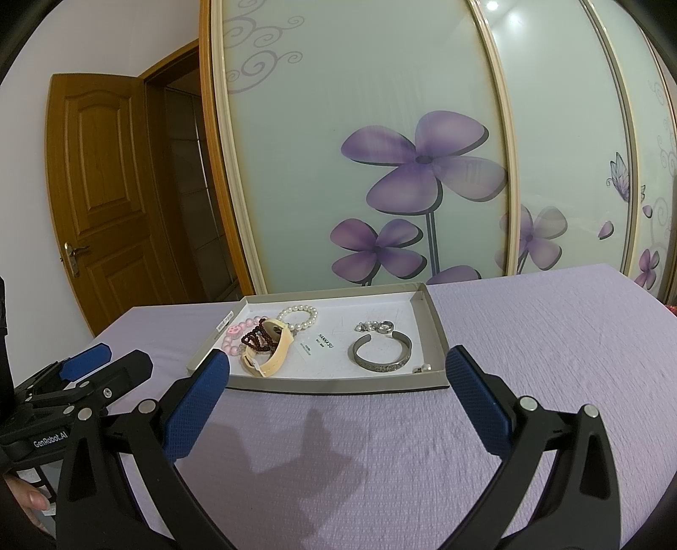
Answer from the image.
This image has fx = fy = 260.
* **camera-to-spot at pixel x=279, y=101 distance:** 60.6 centimetres
* **measured depth of the spot at pixel x=314, y=488:** 14.8 centimetres
* **less depth (the spot at pixel x=225, y=255 vs the spot at pixel x=116, y=249):** The spot at pixel x=116, y=249
* **farther from lens, the spot at pixel x=313, y=299 or the spot at pixel x=172, y=237:** The spot at pixel x=172, y=237
* **range to the spot at pixel x=119, y=316:** 104.3 centimetres
* **Euclidean the spot at pixel x=172, y=237–the spot at pixel x=279, y=101:** 144.2 centimetres
* **dist the spot at pixel x=116, y=249 to the spot at pixel x=119, y=316:** 36.9 centimetres
